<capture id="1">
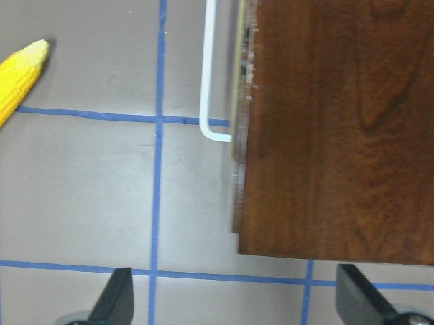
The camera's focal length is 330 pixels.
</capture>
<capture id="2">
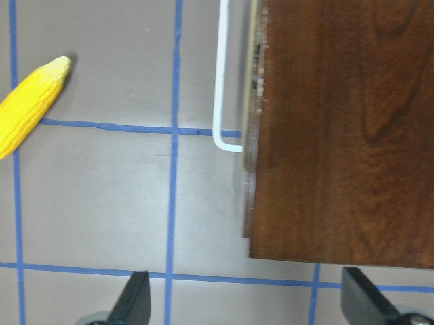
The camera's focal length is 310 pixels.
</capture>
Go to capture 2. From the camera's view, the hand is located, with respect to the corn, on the right.
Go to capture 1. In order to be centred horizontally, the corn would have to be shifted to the right.
